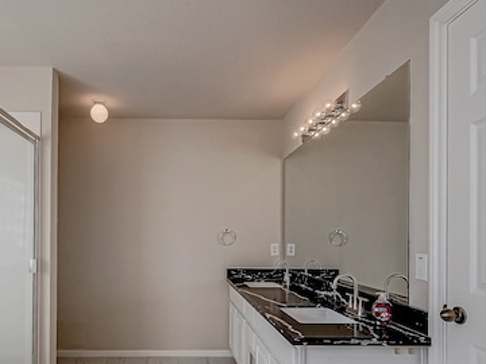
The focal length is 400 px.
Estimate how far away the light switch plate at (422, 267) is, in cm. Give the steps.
Edge pixels: (421, 253), (421, 281)
Real size ≈ 12.4 cm
Size in pixels = 281 - 253 = 28 px
Distance = focal length × real size / size in pixels = 400 × 12.4 / 28 = 177.1 cm
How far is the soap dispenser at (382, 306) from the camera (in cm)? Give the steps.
Edge pixels: (382, 292), (382, 322)
Real size ≈ 14.1 cm
Size in pixels = 322 - 292 = 30 px
Distance = focal length × real size / size in pixels = 400 × 14.1 / 30 = 188.0 cm
